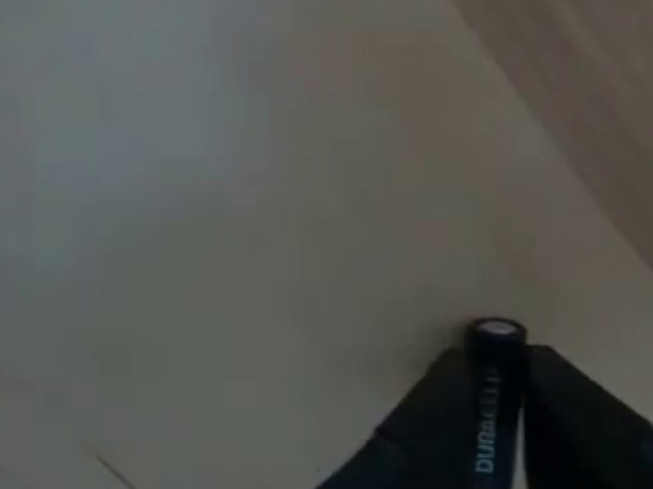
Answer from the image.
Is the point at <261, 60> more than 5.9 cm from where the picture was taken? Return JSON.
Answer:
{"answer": true}
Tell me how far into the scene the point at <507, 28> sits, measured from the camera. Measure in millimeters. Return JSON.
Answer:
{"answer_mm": 99}
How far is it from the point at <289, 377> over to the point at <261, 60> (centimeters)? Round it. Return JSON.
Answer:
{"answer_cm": 5}
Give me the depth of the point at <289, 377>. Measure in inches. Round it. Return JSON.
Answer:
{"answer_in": 5}
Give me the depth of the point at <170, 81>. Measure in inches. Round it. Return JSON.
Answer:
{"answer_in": 4}
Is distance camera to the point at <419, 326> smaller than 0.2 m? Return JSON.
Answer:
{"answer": true}
